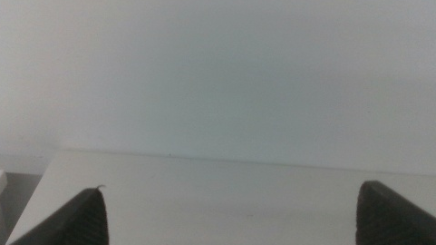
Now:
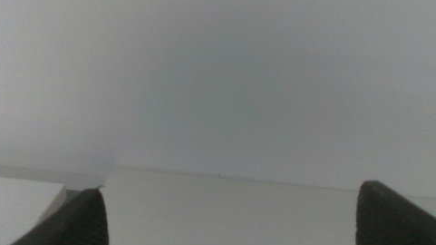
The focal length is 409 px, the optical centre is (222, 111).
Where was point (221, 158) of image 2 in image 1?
[170, 138]
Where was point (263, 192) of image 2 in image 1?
[212, 171]
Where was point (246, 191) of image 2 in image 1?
[195, 170]
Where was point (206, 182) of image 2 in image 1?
[154, 163]
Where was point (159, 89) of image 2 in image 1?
[102, 69]
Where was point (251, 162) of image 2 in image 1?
[200, 142]
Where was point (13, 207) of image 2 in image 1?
out of view
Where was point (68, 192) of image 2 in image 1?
[8, 177]
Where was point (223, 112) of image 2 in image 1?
[171, 93]
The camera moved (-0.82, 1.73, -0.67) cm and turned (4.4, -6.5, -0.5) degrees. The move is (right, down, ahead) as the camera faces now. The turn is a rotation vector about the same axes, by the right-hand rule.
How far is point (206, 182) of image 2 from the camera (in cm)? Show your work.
In image 1: (154, 163)
Lens distortion: small
Corrected for the turn = (154, 163) rotated by (-4.4, 6.5, 0.5) degrees = (200, 194)
Parallax in y = 194 - 182 = 12 px
Pixels from centre = 194 - 111 = 83 px
Depth = (focal length * move down - pixels from centre * move ahead) / parallax = (409 * 1.73 - 83 * (-0.67)) / 12 = (707.57 - (-55.61)) / 12 = 763.18 / 12 = 63.6 cm
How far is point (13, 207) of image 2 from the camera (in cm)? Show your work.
In image 1: out of view, so can't triangulate
Depth ~ 54.9 cm
